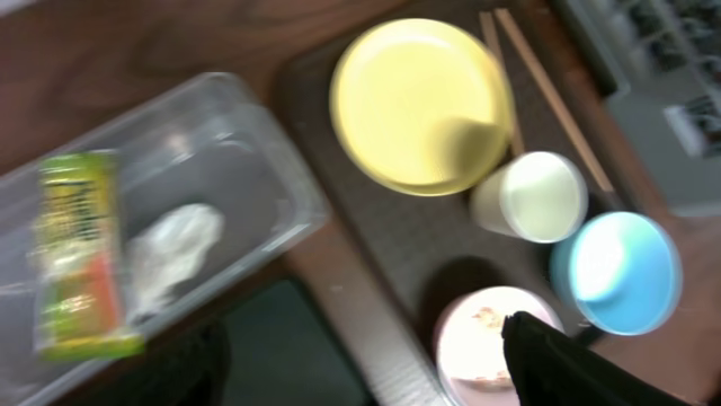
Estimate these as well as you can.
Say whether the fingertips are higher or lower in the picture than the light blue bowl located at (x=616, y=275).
In the picture, the fingertips appear lower than the light blue bowl located at (x=616, y=275).
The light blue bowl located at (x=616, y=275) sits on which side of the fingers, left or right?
Should be right.
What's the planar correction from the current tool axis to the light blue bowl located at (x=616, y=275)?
It's 27.8 centimetres right and 17.4 centimetres down in the gripper's frame.
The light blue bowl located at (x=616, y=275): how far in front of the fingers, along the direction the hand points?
Close to 25.2 centimetres.
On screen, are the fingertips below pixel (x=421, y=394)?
No.
